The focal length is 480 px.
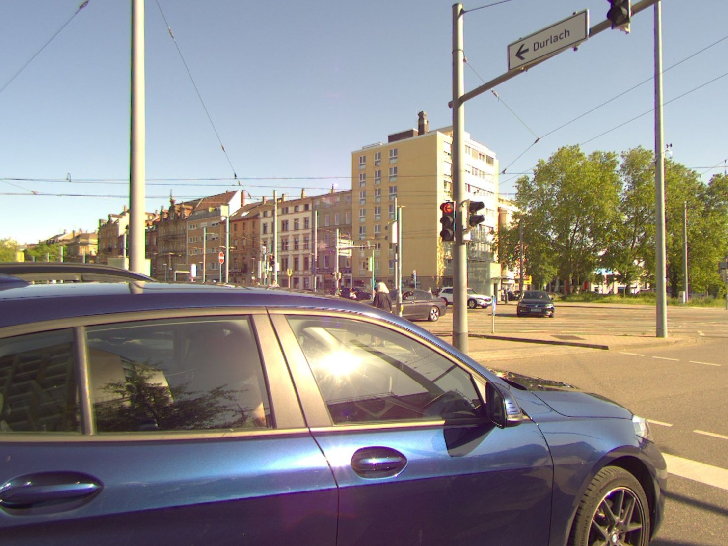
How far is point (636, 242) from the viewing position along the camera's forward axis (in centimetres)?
6716

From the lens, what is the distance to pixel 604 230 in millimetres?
62028

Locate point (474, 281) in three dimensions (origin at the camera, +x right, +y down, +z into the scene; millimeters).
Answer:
(11682, 865, 52358)

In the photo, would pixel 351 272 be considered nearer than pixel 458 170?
No

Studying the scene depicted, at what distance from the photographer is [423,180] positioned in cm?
6974

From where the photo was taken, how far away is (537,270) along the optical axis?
60731 mm

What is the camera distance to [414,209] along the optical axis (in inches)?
2782

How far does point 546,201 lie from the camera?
220 feet

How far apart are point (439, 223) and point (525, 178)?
2596 inches

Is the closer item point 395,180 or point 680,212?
point 680,212

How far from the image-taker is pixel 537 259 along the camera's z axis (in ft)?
202

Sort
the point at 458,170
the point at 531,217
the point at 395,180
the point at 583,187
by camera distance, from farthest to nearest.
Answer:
1. the point at 395,180
2. the point at 531,217
3. the point at 583,187
4. the point at 458,170

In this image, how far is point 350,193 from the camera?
78.1 metres

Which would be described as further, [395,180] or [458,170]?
[395,180]

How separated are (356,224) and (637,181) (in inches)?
1549

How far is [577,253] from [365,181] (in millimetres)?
31739

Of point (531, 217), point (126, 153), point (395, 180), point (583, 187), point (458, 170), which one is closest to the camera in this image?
point (126, 153)

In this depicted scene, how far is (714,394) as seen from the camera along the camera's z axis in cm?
711

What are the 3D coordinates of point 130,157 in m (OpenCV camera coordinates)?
(-4.03, -1.91, 8.15)

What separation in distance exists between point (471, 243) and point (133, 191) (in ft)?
227

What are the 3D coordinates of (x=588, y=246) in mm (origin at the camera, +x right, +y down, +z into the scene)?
(33299, -3762, 74233)

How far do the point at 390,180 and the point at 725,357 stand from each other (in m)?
64.6

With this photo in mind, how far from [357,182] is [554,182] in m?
29.2
